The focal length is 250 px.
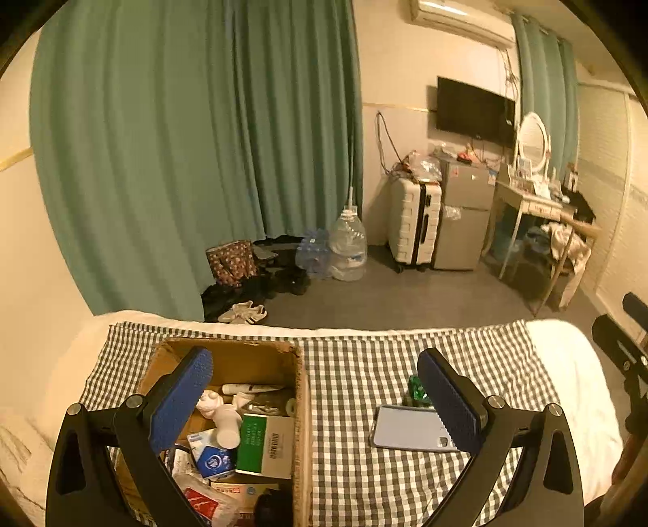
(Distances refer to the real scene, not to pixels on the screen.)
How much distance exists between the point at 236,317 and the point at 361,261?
0.83m

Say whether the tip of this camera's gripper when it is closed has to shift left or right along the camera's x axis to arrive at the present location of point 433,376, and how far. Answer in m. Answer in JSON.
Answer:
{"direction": "right", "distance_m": 0.046}

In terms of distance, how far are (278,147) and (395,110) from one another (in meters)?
0.91

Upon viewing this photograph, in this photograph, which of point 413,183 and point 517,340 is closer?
point 517,340

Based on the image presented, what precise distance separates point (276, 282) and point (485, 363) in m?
1.30

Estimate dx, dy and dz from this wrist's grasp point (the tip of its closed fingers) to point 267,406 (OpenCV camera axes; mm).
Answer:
(-67, 151, 191)

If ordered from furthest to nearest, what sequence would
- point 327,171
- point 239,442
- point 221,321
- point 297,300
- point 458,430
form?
point 327,171 > point 297,300 > point 221,321 > point 239,442 > point 458,430

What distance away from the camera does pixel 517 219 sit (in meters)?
1.25

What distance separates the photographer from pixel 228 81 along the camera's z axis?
128.1cm

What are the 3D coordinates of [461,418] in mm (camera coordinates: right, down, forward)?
(49, 47, 63)

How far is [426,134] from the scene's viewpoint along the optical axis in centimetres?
145.0

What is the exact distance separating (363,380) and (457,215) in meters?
1.39

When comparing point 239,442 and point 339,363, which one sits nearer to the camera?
point 239,442

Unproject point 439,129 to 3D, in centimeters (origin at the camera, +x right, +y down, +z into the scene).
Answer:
(89.0, -105.0, 138.0)

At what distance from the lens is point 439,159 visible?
136.0 cm

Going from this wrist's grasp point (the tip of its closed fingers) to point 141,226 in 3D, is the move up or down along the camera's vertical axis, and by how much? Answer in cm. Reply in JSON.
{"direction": "up", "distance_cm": 23.4}

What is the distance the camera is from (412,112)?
4.529 ft

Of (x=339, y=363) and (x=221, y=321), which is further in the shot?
(x=221, y=321)

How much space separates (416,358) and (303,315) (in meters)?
0.98

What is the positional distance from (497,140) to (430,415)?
197.1cm

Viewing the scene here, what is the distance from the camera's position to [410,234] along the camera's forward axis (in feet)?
4.95

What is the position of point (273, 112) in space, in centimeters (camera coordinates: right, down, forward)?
(-30.1, -122.2, 153.2)

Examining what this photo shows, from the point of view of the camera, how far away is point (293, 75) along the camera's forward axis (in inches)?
53.57

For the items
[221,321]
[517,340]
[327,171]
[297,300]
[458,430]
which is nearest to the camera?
[458,430]

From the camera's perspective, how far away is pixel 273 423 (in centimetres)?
28.5

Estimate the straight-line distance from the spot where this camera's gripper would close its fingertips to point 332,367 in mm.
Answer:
328

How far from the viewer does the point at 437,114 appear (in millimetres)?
1294
